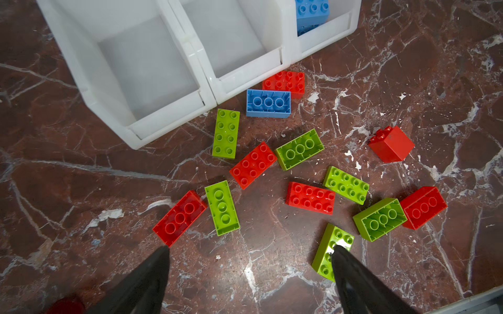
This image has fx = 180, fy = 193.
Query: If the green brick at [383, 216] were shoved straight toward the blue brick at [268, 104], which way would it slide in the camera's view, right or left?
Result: left
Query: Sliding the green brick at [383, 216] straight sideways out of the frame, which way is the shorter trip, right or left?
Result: right
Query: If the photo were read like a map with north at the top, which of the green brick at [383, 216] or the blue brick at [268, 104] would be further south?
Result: the green brick
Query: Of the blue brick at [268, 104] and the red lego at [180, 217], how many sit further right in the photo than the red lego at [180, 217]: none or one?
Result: one
